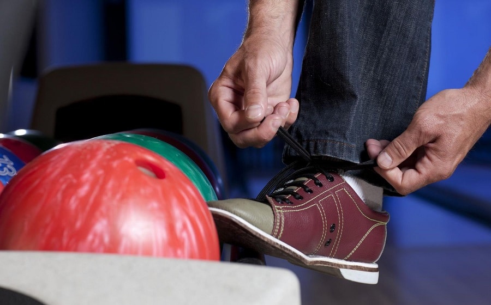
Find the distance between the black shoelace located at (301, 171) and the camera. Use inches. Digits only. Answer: 49.9
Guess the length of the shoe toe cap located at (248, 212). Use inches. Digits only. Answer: 3.5
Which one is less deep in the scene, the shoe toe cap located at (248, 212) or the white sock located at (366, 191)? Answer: shoe toe cap
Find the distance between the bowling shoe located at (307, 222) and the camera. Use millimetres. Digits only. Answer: 1173
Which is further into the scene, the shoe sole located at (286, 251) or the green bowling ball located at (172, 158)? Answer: green bowling ball
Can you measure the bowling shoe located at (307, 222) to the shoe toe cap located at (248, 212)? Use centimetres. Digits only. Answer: 14.1
